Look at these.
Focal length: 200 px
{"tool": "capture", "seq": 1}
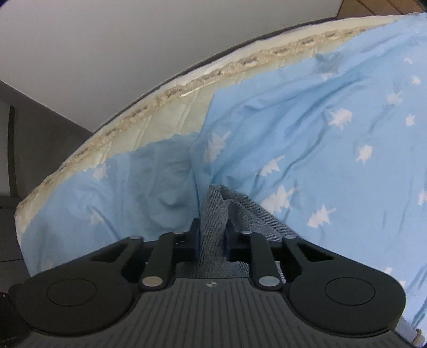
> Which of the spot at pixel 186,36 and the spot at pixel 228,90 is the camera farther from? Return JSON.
{"estimate": "spot at pixel 186,36"}
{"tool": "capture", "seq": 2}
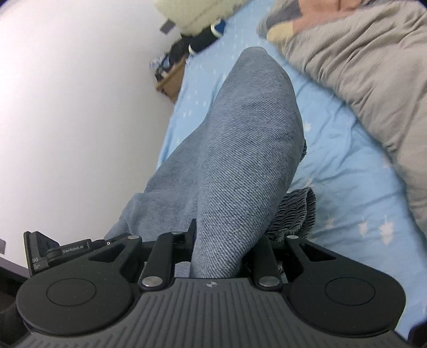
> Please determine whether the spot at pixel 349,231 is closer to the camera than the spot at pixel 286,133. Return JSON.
{"estimate": false}
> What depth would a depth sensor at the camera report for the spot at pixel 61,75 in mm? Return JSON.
{"estimate_mm": 955}
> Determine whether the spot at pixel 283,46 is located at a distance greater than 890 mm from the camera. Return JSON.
{"estimate": false}
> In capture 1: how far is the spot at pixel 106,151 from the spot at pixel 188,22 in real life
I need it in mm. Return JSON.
{"estimate_mm": 625}
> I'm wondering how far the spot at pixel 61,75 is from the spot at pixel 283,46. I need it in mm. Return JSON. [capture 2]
{"estimate_mm": 1443}
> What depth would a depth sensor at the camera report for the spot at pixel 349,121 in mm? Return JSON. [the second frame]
{"estimate_mm": 316}
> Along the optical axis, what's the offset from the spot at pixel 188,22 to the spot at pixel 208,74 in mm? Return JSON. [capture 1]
{"estimate_mm": -325}
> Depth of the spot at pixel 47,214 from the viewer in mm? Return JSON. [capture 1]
{"estimate_mm": 222}
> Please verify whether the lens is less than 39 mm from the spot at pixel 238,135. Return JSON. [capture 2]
{"estimate": false}
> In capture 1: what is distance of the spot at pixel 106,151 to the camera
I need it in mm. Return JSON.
{"estimate_mm": 233}
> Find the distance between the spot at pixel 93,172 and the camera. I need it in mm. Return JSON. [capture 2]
{"estimate_mm": 1109}
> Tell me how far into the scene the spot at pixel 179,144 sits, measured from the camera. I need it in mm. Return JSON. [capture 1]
{"estimate_mm": 218}
